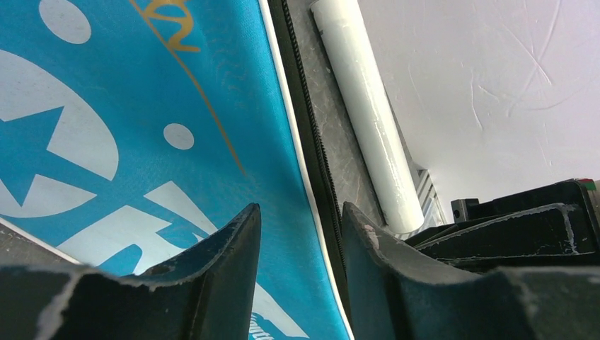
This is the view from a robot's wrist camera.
If the blue cover at (146, 143) were shoved to the right across the picture, would it head toward the middle or the edge? Return JSON. Answer: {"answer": "the middle"}
Taking the white tube at (338, 18) as zero, is the gripper's sideways error toward the camera's left or right? Return JSON. Answer: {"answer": "left"}
